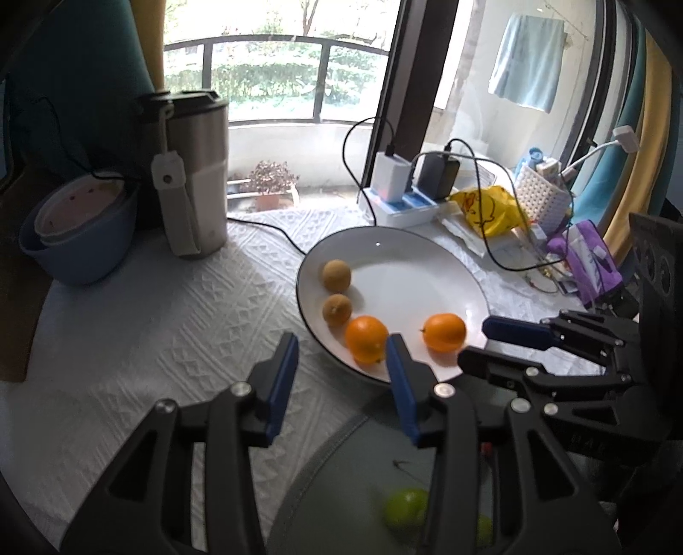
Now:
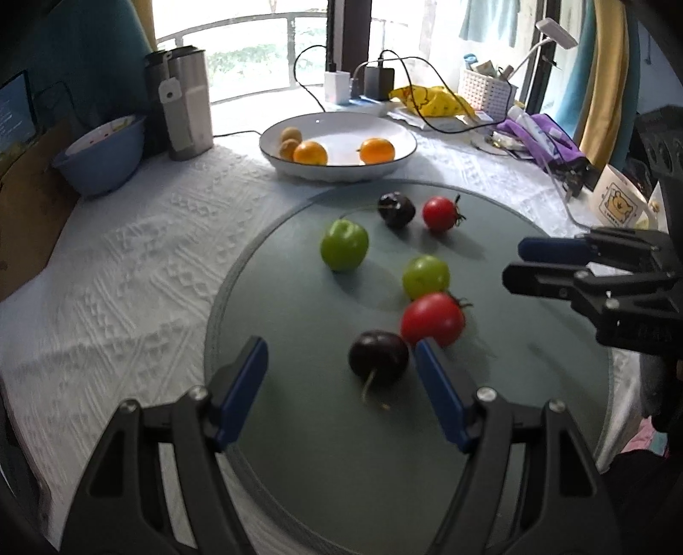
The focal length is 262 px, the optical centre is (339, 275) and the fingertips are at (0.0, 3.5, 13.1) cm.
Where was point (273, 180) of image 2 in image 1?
[313, 356]
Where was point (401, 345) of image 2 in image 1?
out of view
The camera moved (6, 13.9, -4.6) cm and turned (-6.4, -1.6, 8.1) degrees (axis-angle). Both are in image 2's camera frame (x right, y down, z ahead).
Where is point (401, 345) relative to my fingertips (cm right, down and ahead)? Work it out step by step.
In image 1: out of view, so can't triangulate
Depth ~ 11.7 cm
Right of the camera ~ 2.9 cm
Down from the camera ~ 3.3 cm
Offset = (right, down, depth) - fingertips = (2.9, 3.3, 11.7) - (0.0, 3.5, 13.1) = (2.9, -0.2, -1.4) cm
Is that point where the fingertips would close? maybe
